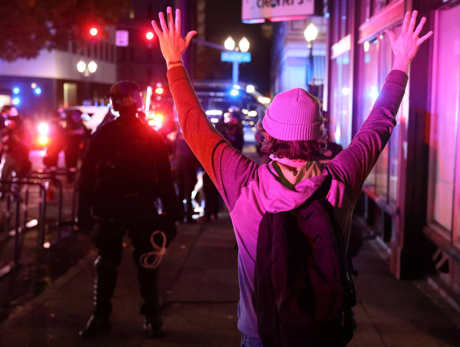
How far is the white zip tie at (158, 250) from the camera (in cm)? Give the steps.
Edge pixels: (164, 232), (146, 268)
Actual size ≈ 34.9 cm
Apparent size = √((164 − 146)² + (268 − 232)²) = 40 px
Focal length ≈ 530 px
Distance = focal length × actual size / apparent size = 530 × 34.9 / 40 = 462.4 cm
